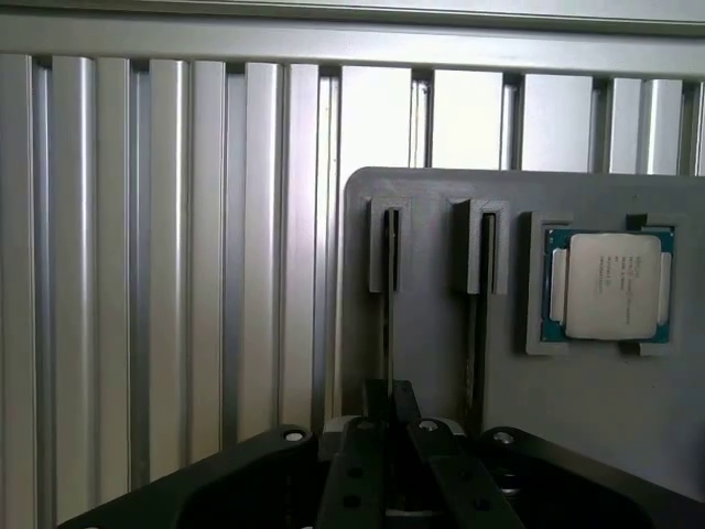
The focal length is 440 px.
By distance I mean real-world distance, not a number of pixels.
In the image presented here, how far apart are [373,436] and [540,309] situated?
103mm

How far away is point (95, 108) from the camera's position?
0.183 meters

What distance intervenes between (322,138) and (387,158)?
1.15 inches

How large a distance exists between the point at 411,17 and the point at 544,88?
0.217 feet

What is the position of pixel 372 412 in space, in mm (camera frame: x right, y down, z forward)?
(6, 40, 121)

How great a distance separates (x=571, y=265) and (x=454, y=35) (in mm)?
109

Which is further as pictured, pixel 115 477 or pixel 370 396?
pixel 115 477

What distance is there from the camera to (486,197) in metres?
0.180

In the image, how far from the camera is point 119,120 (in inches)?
7.19

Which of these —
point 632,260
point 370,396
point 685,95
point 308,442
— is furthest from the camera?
point 685,95

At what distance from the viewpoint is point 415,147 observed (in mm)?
187

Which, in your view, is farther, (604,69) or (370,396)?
(604,69)

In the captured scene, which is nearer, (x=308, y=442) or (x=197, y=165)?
(x=308, y=442)

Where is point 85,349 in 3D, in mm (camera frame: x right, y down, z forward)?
(-115, 35, 185)

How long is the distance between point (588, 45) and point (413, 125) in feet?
0.281

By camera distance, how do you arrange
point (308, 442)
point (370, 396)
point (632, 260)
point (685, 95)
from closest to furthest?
point (308, 442), point (370, 396), point (632, 260), point (685, 95)

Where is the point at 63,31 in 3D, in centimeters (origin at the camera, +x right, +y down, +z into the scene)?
(-12.1, -10.0, 17.9)

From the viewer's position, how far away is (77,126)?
0.595 ft

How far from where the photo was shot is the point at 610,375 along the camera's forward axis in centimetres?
18.5

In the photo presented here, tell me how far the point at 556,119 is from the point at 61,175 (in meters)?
0.215

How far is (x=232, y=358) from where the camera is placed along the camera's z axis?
0.620 ft

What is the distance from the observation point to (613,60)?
0.620 ft

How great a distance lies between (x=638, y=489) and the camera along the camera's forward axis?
0.080 meters
